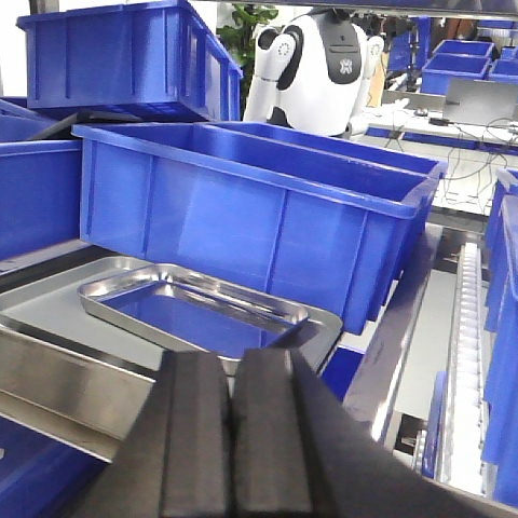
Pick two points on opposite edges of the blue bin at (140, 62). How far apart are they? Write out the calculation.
True size ≈ 43.9 cm
Endpoints: (28, 68), (231, 58)
Size in the image = √((231 - 28)² + (68 - 58)²) = 203 px
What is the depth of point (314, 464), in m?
0.079
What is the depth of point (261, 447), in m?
0.085
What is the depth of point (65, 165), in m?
0.759
